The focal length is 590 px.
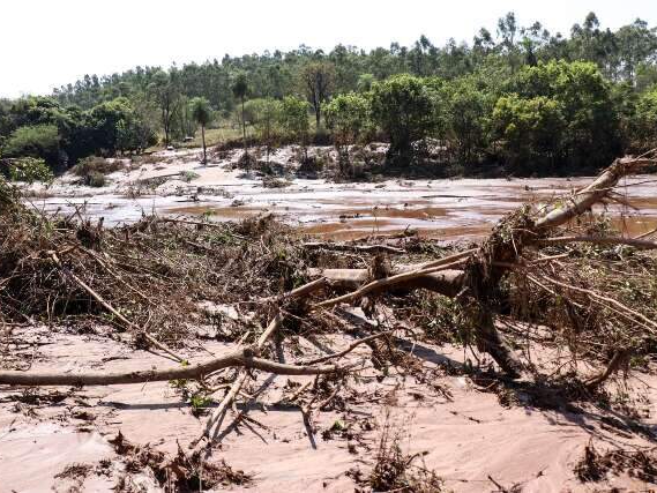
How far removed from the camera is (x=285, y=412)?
14.8ft

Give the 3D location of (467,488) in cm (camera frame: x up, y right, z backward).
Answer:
(-146, 83, -355)

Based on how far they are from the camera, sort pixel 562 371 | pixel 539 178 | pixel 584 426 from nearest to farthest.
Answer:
pixel 584 426, pixel 562 371, pixel 539 178

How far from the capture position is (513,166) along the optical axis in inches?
1626

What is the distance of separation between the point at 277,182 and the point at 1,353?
114 ft

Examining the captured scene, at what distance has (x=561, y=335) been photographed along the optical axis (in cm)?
495

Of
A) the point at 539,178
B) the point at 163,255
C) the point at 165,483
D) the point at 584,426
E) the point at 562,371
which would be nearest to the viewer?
the point at 165,483

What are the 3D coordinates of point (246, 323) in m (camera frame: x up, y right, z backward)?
(-0.86, -0.91, -6.49)

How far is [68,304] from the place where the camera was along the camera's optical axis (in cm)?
647

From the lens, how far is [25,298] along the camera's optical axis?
20.9 ft

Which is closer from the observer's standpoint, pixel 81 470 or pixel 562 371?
pixel 81 470

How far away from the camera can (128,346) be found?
5.77 meters

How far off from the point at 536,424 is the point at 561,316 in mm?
949

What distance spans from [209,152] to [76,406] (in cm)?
4990

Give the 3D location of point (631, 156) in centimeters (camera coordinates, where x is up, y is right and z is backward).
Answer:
(77, 257, -506)

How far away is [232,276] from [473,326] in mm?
3587

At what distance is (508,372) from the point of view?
5.23m

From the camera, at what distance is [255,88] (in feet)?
255

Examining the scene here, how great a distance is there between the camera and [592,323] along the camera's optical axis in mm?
4902

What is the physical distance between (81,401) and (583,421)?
3.75 m

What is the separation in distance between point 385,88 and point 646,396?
136ft

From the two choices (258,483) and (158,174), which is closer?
(258,483)

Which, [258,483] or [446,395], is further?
[446,395]
